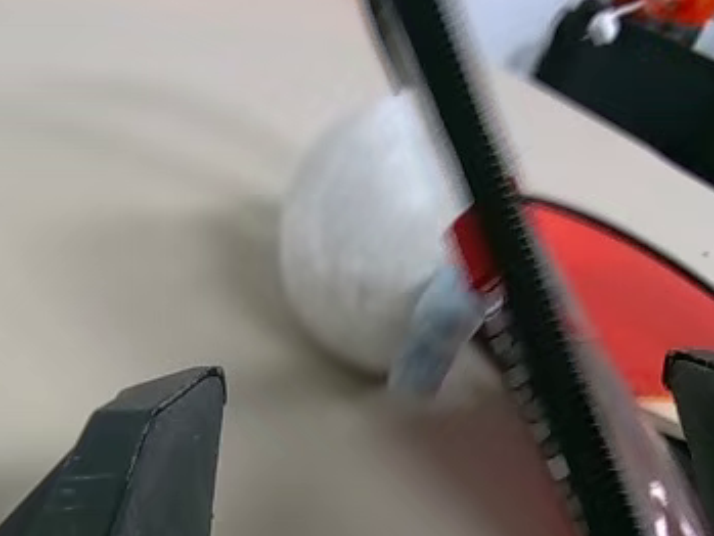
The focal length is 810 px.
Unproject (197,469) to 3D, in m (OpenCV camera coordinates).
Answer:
(-0.018, 0.022, 0.090)

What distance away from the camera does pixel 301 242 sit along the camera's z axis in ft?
0.662

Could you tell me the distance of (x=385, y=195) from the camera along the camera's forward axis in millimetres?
194

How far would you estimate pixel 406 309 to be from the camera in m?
0.199

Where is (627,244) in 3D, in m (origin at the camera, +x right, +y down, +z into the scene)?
(0.092, -0.008, 0.277)

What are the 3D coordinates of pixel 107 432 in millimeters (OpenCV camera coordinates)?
(-23, 15, 75)

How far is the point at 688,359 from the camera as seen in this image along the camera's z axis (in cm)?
10.2

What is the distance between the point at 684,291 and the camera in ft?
0.856

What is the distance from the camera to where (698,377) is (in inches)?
3.87

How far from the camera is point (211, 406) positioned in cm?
9.8

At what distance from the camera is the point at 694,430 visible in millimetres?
99

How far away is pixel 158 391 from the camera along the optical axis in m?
0.087
